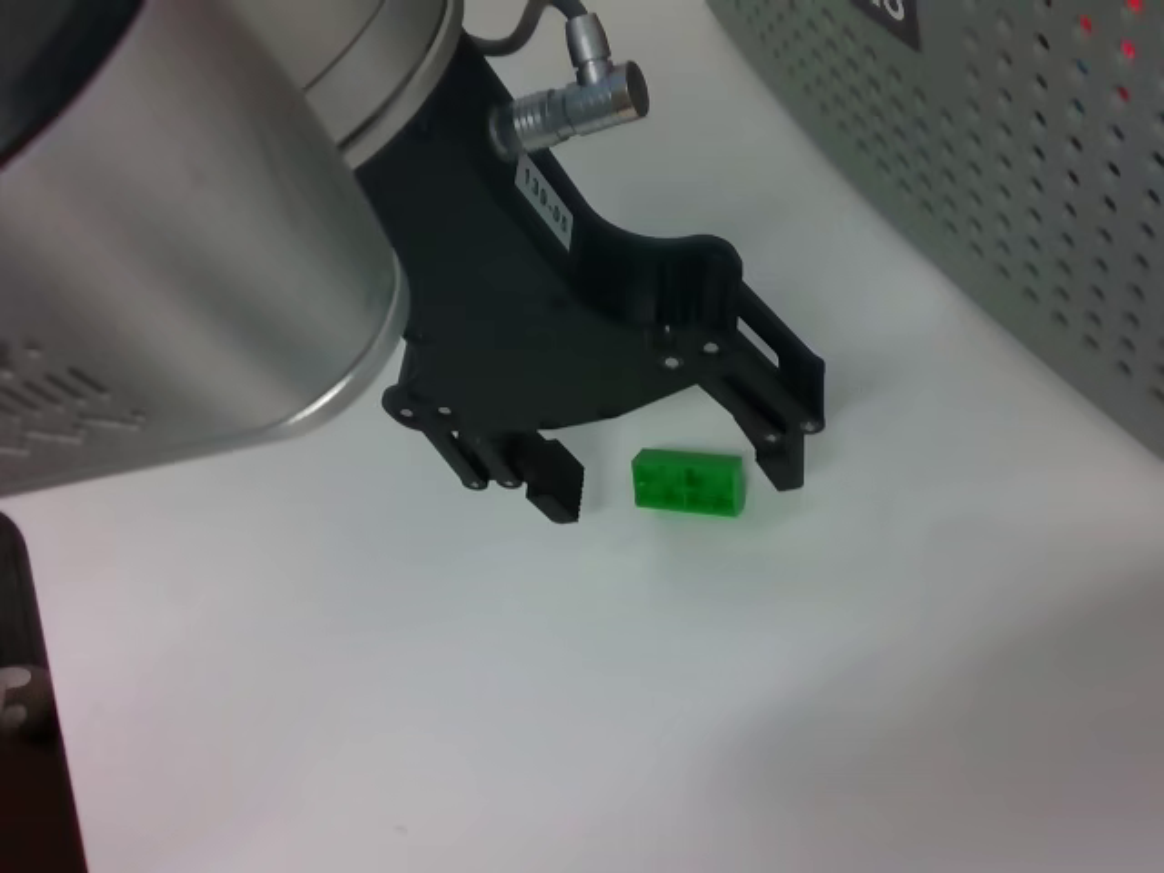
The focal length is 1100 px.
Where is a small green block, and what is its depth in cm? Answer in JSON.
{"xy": [690, 481], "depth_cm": 32.1}
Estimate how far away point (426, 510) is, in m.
0.36
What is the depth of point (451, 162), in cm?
18.2
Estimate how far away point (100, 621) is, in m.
0.38
